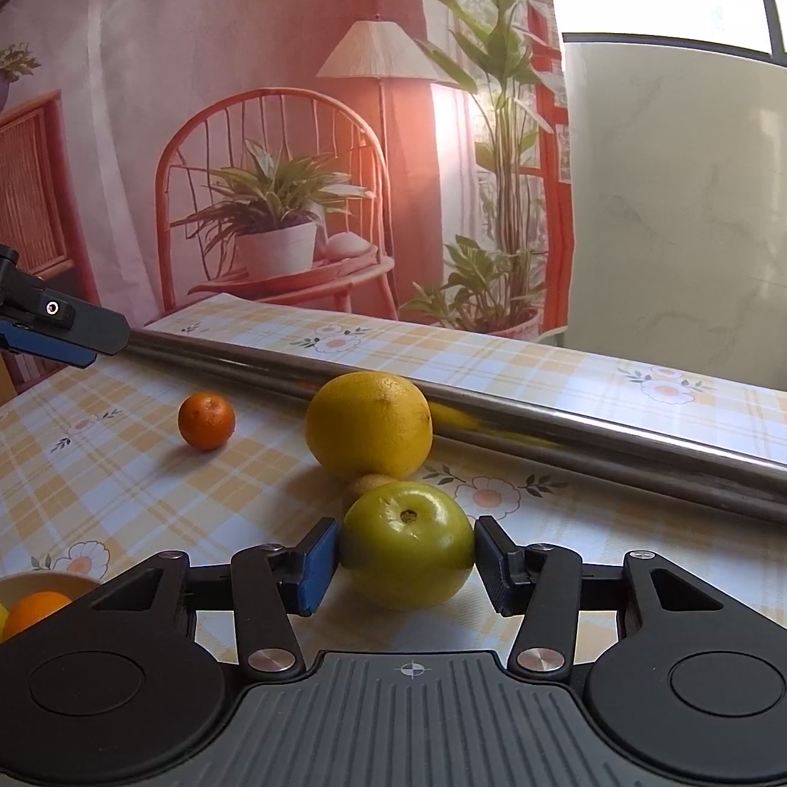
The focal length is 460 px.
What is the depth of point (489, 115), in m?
0.78
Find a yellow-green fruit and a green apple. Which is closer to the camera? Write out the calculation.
Yellow-green fruit: pixel (368, 423), depth ≈ 19.8 cm
Green apple: pixel (405, 536), depth ≈ 12.4 cm
Depths: 12.4 < 19.8
Closer to the camera: green apple
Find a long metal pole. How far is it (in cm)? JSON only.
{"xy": [708, 476], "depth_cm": 17.2}
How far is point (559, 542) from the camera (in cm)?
18.1
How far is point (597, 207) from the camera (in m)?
1.05
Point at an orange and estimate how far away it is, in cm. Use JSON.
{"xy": [205, 417], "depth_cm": 25.0}
